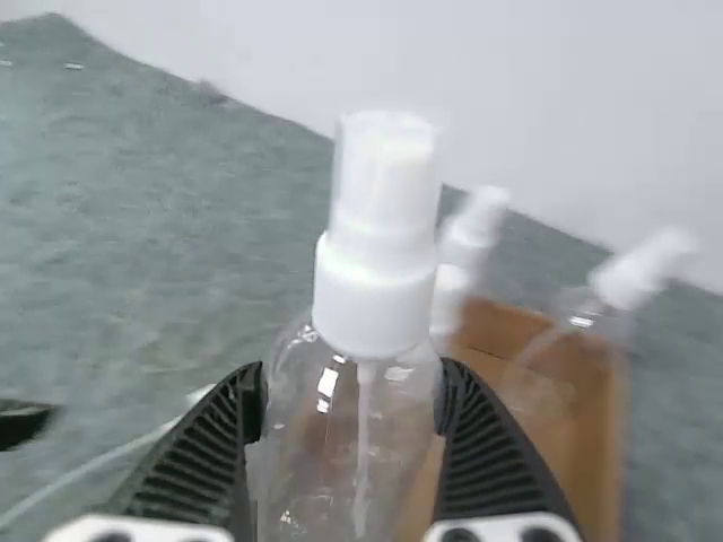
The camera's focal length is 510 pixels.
<question>For the spot at (17, 487) and the spot at (50, 194), whose distance to the camera is larger? Answer in a sentence.</question>
<answer>Between the spot at (17, 487) and the spot at (50, 194), the more distant from the lens is the spot at (50, 194).</answer>
<question>Straight-line distance, the spot at (17, 487) to the capped bottle at pixel (362, 340)? Answer in a sentence.</question>
<answer>Measured in 3D, the distance from the spot at (17, 487) to the capped bottle at pixel (362, 340) is 27.3 cm.</answer>
<question>Next, the distance between the spot at (485, 456) and the spot at (532, 175). Answer in a sentence.</question>
<answer>The spot at (485, 456) and the spot at (532, 175) are 39.5 cm apart.</answer>
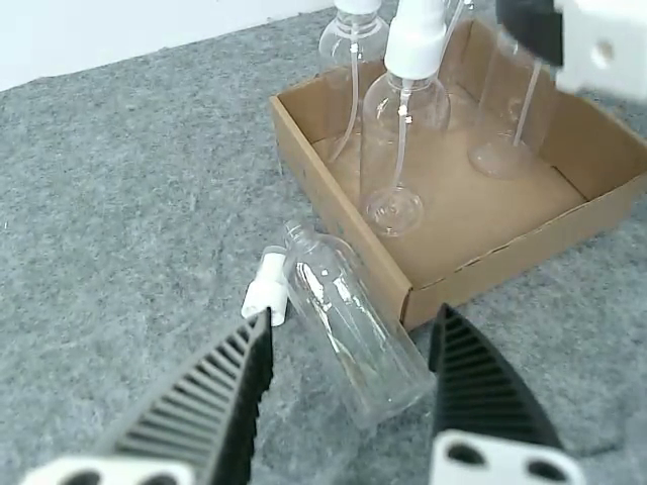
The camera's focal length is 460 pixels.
<question>For the spot at (122, 222) and the box at pixel (527, 258), whose distance to the camera is larger? Answer in a sentence.</question>
<answer>Between the spot at (122, 222) and the box at pixel (527, 258), the more distant from the lens is the spot at (122, 222).</answer>
<question>Straight-line distance, the spot at (122, 222) to the box at pixel (527, 258)? Answer in a sentence.</question>
<answer>Measured in 3D, the distance from the spot at (122, 222) to the box at pixel (527, 258) is 24.4 cm.</answer>
<question>Next, the distance between the spot at (486, 57) and the spot at (421, 57). Answer in a sentence.</question>
<answer>The spot at (486, 57) and the spot at (421, 57) are 14.6 cm apart.</answer>
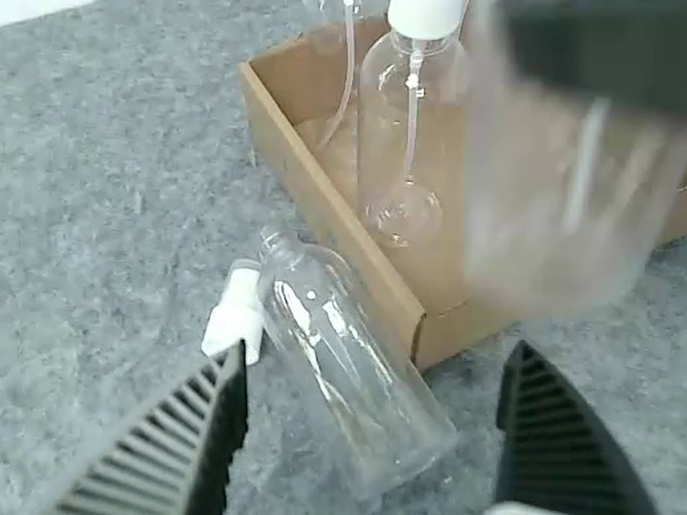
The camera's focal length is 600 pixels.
<question>For the boxed bottles at pixel (408, 136) and the spot at (152, 311), whose distance to the camera is larger? Answer in a sentence.</question>
<answer>Between the boxed bottles at pixel (408, 136) and the spot at (152, 311), the more distant from the lens is the spot at (152, 311).</answer>
<question>Straight-line distance, the cardboard box at pixel (322, 202) to the spot at (645, 471)? Answer in a sentence.</question>
<answer>Measured in 3D, the distance from the cardboard box at pixel (322, 202) to the spot at (645, 471) is 15.2 cm.</answer>
<question>Next, the distance between the spot at (152, 311) and the boxed bottles at pixel (408, 136). Answer in a sentence.</question>
<answer>The spot at (152, 311) and the boxed bottles at pixel (408, 136) are 13.3 cm apart.</answer>
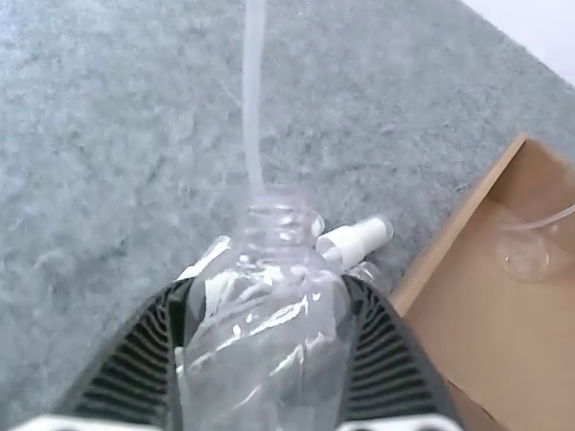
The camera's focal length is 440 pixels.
<question>For the spot at (243, 360) and the spot at (129, 393), whose distance to the camera is larger? Answer in a sentence.</question>
<answer>Between the spot at (243, 360) and the spot at (129, 393), the more distant from the lens is the spot at (243, 360).</answer>
<question>Straight-line distance, the spot at (7, 28) to the spot at (7, 305)? Answer in a sentence.</question>
<answer>Measured in 3D, the distance from the spot at (7, 28) to the spot at (7, 305) is 20.7 cm.</answer>
<question>Next, the distance between the spot at (10, 299) and the spot at (19, 209). Answer in a sentence.</question>
<answer>The spot at (10, 299) and the spot at (19, 209) are 5.2 cm apart.</answer>
